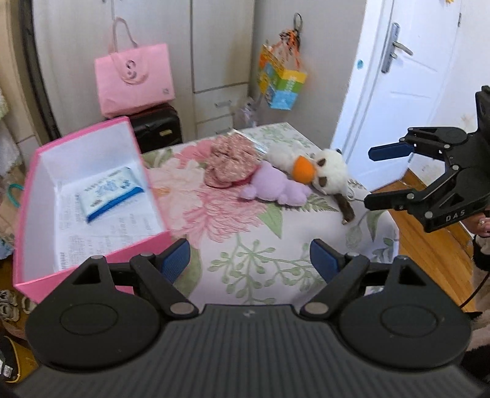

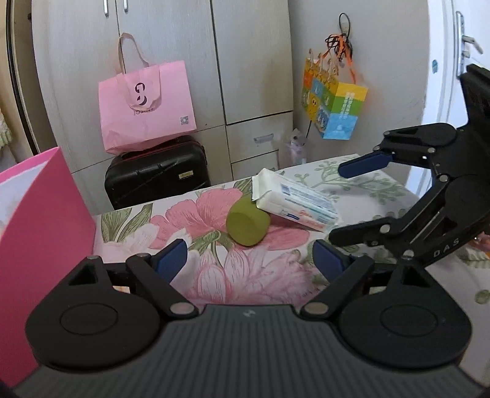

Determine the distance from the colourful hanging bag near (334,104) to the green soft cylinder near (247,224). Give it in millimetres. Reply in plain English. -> Between the colourful hanging bag near (334,104) and the green soft cylinder near (247,224), the distance is 551 mm.
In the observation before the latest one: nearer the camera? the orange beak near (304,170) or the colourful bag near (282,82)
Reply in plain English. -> Looking at the orange beak near (304,170) and the colourful bag near (282,82), the camera sits closer to the orange beak.
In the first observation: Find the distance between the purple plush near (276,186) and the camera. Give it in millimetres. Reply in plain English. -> The camera's distance to the purple plush near (276,186) comes out to 382 mm.
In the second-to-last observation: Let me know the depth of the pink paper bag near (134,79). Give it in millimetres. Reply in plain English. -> Measured from the camera, the pink paper bag near (134,79) is 757 mm away.
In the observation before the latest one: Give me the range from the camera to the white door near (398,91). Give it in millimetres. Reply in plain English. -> The camera is separated from the white door near (398,91) by 807 mm.
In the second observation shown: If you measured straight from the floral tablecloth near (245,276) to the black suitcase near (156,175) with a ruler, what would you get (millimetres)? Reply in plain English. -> Measured in 3D, the distance from the floral tablecloth near (245,276) to the black suitcase near (156,175) is 575 mm.
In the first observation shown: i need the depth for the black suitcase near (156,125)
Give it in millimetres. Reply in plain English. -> The image puts the black suitcase near (156,125) at a depth of 843 mm.
